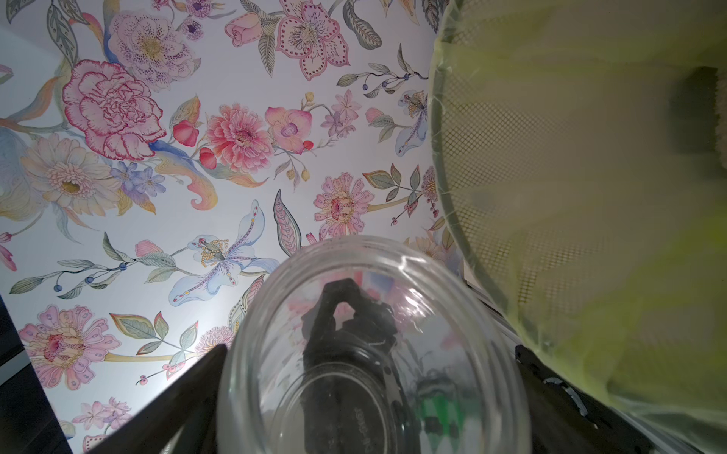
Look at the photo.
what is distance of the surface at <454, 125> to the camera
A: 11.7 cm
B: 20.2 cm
B
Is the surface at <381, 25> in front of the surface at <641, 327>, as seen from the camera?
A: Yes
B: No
B
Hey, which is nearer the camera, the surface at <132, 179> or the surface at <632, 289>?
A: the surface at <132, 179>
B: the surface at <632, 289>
B
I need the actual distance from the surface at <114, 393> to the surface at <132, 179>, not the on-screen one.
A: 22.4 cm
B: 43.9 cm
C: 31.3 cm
B
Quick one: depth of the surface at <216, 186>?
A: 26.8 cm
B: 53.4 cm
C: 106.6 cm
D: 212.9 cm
B
